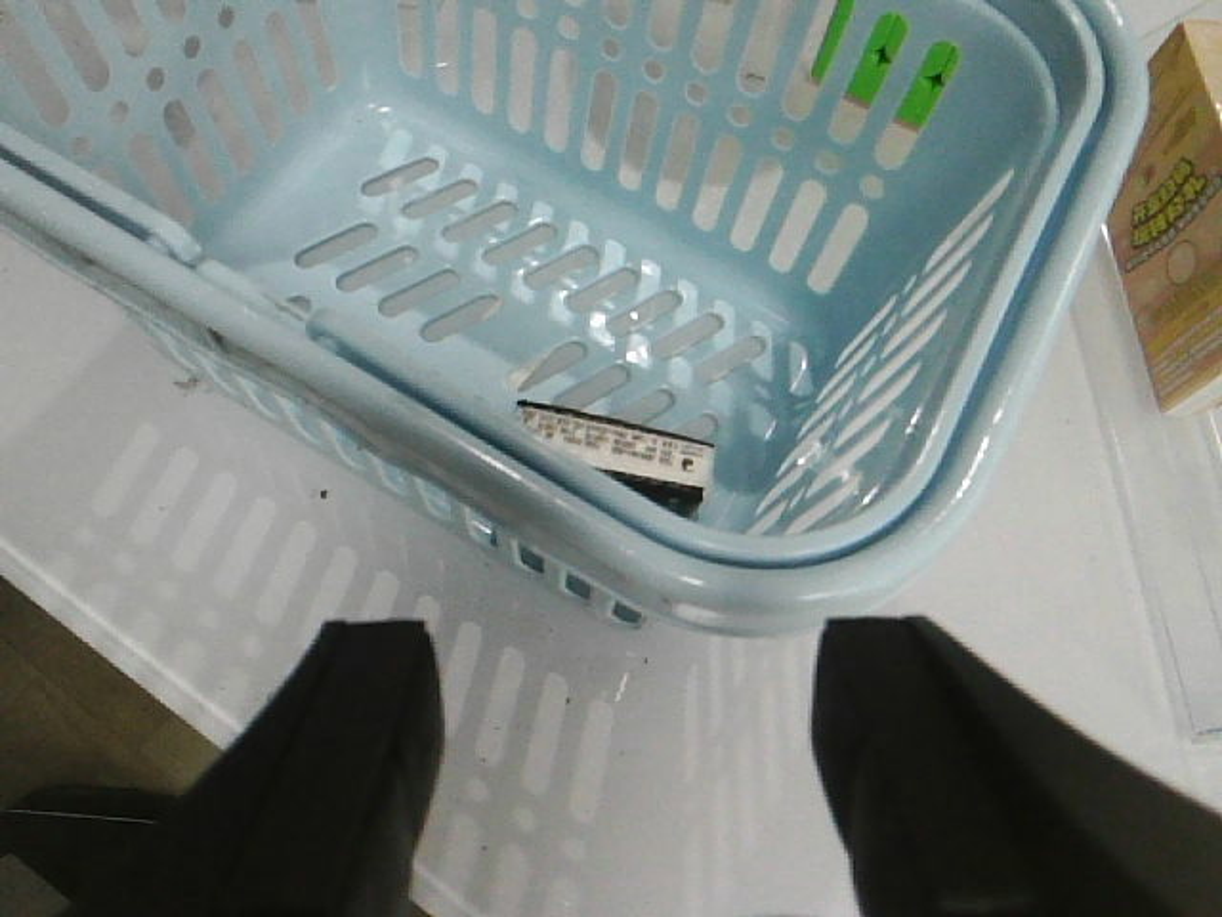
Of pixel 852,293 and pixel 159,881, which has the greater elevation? pixel 159,881
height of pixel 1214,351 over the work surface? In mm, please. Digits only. 47
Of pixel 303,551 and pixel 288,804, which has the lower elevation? pixel 303,551
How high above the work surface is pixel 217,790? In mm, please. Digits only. 275
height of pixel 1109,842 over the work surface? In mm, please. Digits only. 295
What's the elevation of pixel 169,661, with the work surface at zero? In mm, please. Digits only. 0
